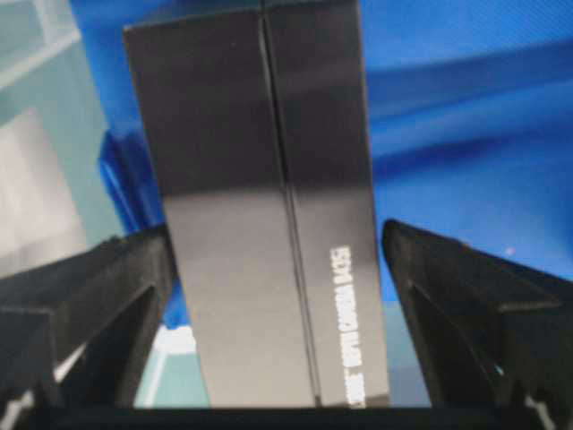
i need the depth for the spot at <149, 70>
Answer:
12.3 centimetres.
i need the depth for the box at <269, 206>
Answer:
13.9 centimetres.
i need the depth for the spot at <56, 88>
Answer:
18.1 centimetres.
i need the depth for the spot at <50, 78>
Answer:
17.9 centimetres.
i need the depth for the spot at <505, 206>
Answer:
23.9 centimetres.
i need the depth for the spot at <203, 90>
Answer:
12.6 centimetres.
